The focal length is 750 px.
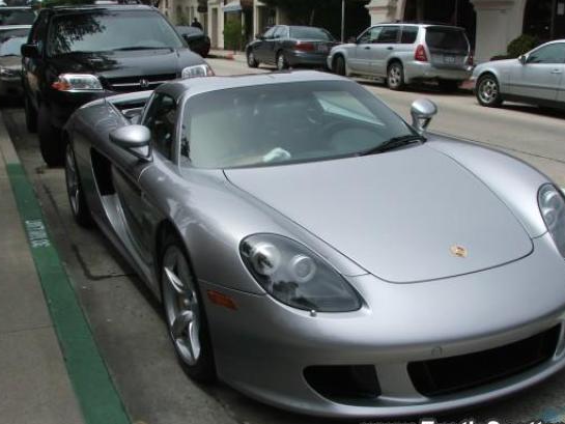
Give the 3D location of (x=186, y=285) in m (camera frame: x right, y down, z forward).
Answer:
(-0.45, 0.34, 3.48)

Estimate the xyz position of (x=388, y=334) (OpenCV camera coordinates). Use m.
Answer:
(0.39, 0.45, 2.74)

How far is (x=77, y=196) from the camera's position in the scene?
6048 millimetres

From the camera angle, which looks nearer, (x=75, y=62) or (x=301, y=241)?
(x=301, y=241)

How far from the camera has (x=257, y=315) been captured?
114 inches

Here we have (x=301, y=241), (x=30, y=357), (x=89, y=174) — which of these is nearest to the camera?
(x=301, y=241)

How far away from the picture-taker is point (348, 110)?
4.53 metres

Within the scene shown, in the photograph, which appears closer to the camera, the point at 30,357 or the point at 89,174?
the point at 30,357

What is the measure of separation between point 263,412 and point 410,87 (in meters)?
16.8

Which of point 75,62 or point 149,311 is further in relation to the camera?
point 75,62

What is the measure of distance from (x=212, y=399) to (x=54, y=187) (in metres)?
4.93

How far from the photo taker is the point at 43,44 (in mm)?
9478

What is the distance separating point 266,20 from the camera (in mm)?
42031

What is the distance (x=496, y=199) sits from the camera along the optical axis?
3544mm

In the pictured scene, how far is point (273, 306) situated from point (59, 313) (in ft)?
6.27

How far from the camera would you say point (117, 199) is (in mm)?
4953

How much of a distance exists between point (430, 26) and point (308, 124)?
1448 centimetres

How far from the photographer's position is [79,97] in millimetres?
8297

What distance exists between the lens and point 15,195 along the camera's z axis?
7065mm

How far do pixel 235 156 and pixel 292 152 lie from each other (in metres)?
0.31

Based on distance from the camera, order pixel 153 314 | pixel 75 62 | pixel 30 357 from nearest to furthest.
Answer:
pixel 30 357 → pixel 153 314 → pixel 75 62

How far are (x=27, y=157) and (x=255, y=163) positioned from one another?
20.8ft

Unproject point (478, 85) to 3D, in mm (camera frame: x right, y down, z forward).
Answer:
(4058, -2620, 15441)
